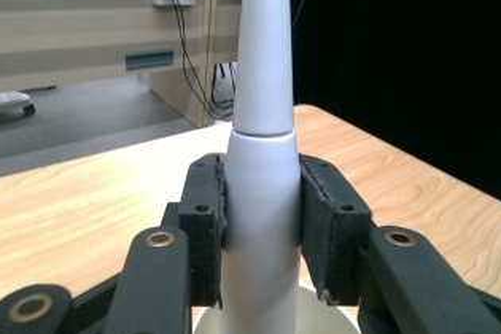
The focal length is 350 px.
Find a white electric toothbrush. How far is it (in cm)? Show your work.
Position in the image: (261, 255)
Edges: (225, 164), (298, 166)
Apparent size = √((298 - 225)² + (166 - 164)²) = 73 px
Actual size ≈ 2.0 cm
Distance = focal length × actual size / apparent size = 350 × 2.0 / 73 = 9.6 cm
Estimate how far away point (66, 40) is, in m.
1.24
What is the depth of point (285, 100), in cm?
8.9
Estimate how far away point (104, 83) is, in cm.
218.9
